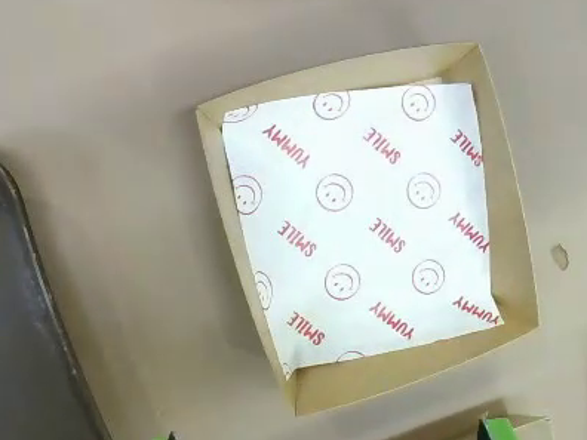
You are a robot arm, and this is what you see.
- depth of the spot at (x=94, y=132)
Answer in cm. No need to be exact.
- 24 centimeters, roughly.
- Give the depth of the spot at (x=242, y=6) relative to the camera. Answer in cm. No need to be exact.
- It's about 24 centimeters away.
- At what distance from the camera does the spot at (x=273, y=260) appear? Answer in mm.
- Looks like 253 millimeters.
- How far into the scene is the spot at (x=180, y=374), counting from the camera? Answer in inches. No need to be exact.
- Approximately 10 inches.
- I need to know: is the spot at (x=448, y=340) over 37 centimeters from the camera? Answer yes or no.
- No
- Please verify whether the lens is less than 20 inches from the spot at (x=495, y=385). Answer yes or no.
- Yes
